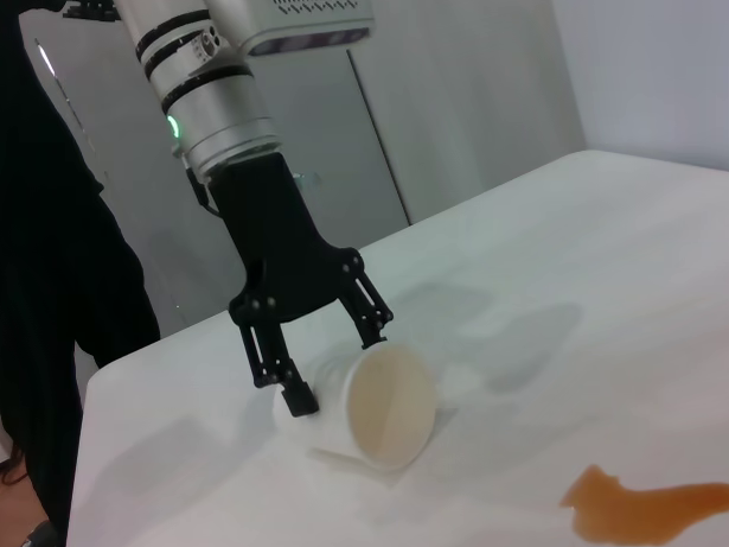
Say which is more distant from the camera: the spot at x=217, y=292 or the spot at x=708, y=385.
spot at x=217, y=292
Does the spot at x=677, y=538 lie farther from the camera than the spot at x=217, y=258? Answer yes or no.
No.
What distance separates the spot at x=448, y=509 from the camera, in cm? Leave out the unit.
36.9
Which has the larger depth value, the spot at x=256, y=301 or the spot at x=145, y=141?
spot at x=145, y=141
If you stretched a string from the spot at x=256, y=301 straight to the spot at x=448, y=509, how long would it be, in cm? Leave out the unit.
14.7
